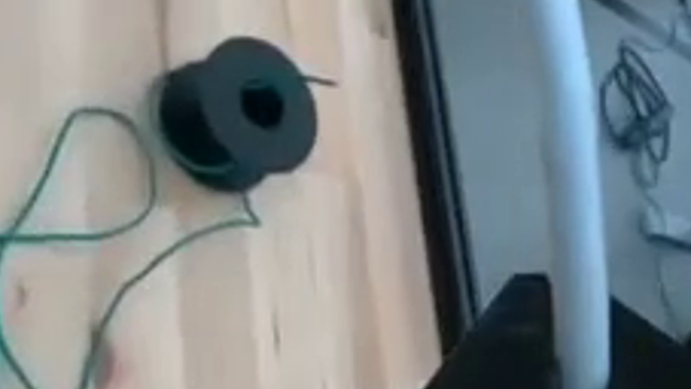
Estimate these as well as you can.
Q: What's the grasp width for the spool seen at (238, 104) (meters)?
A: 0.071
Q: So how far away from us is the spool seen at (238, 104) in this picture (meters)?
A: 0.449
